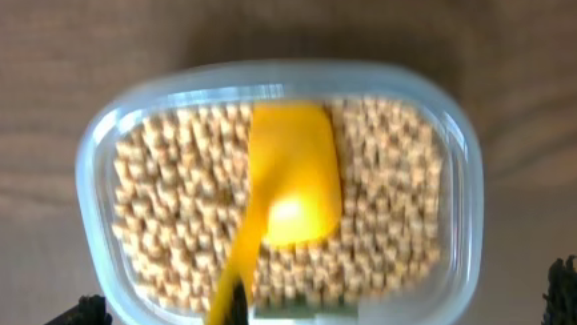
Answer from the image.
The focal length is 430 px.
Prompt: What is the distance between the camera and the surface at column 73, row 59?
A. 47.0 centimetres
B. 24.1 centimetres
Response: B.

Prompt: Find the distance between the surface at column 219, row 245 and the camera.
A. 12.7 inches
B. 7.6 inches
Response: B.

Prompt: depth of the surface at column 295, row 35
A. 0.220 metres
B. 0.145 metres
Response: A.

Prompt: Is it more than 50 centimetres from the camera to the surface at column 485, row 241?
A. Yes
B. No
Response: B.

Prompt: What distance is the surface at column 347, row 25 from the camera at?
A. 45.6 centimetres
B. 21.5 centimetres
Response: B.

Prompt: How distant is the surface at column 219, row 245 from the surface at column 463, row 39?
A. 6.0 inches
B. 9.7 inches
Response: A.

